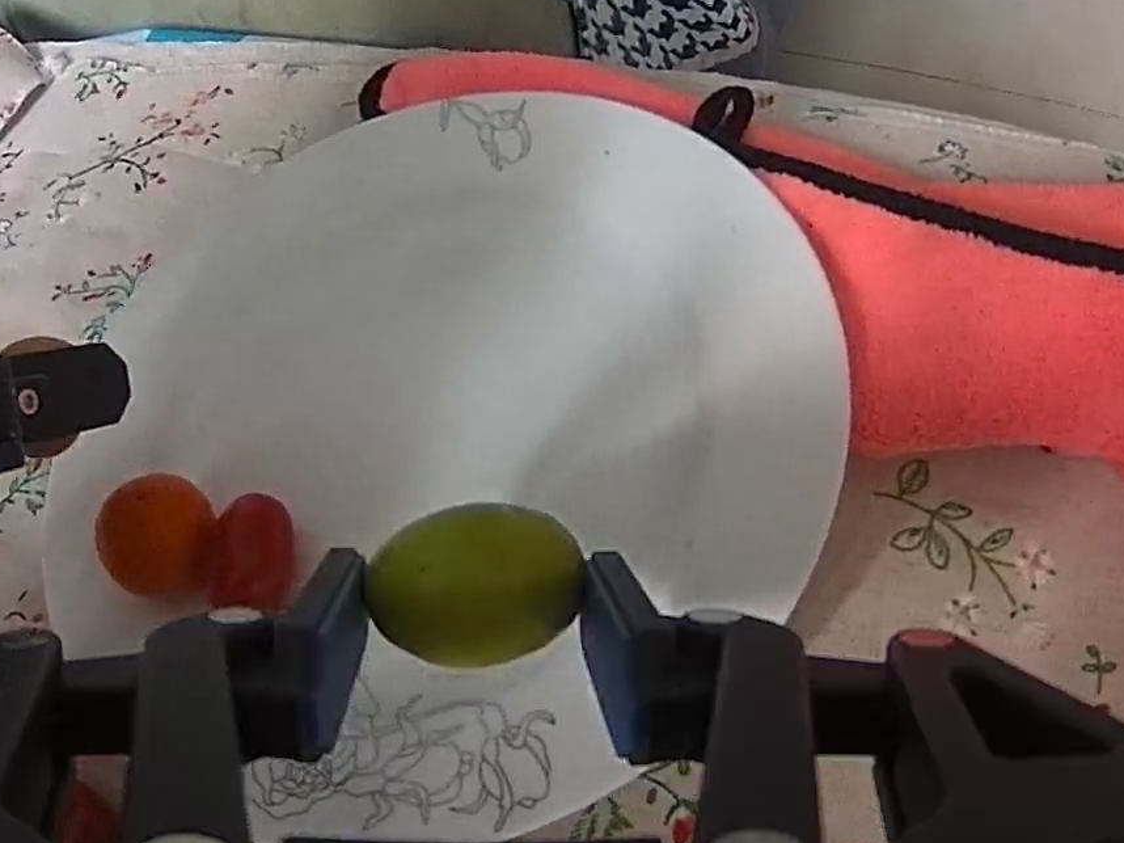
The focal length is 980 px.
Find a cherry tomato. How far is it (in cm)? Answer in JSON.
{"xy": [253, 536], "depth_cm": 21.6}
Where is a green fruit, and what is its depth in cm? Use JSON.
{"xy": [478, 584], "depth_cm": 13.3}
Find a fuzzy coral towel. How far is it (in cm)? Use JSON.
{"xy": [1068, 317], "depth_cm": 17.4}
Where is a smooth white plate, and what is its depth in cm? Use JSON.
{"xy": [558, 306], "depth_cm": 24.7}
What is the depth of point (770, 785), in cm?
6.5
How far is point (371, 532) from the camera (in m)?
0.23
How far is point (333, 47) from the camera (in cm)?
38.1
